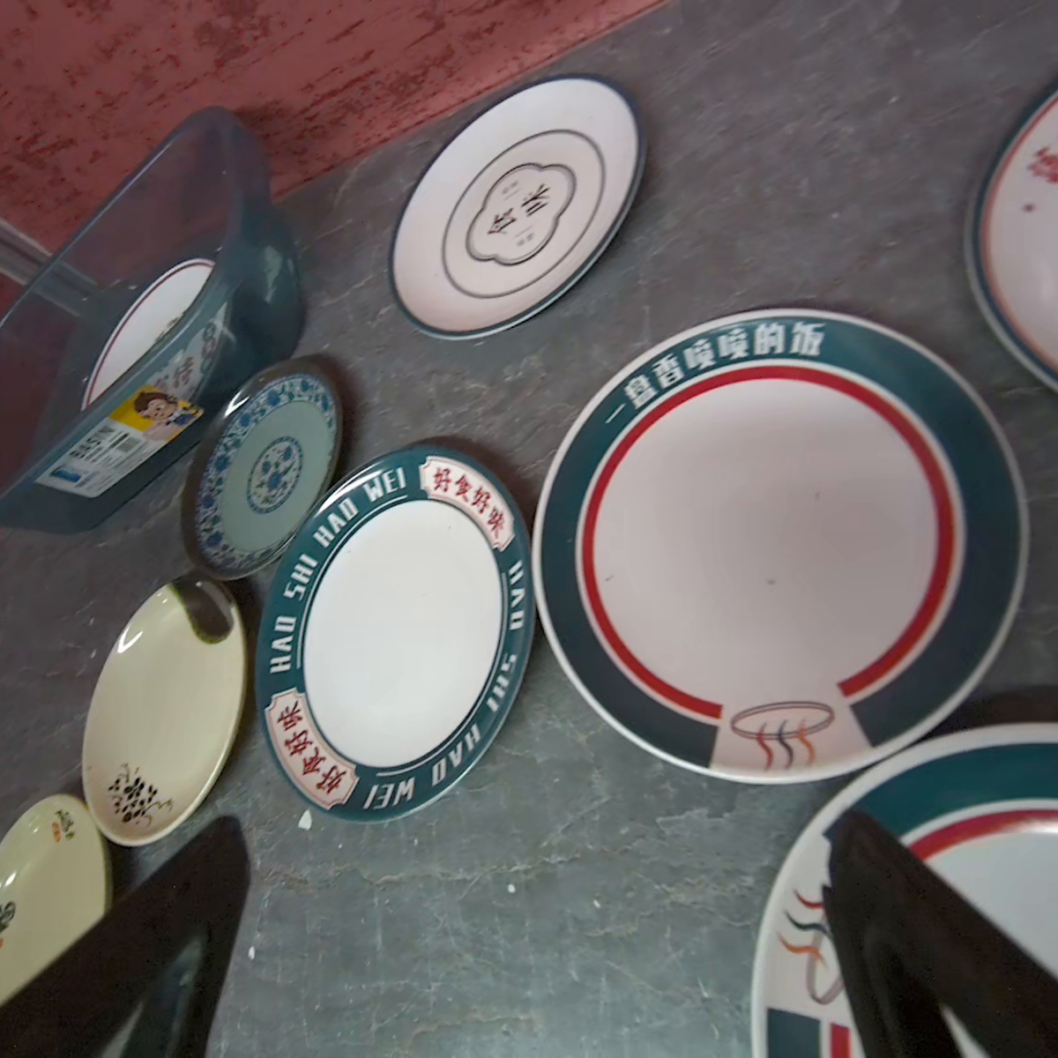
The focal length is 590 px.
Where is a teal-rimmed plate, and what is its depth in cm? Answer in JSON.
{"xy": [782, 509], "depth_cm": 24.4}
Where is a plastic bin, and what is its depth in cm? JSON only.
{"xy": [107, 324], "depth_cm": 57.7}
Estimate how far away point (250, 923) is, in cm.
30.8
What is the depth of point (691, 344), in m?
0.277
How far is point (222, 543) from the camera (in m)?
0.413
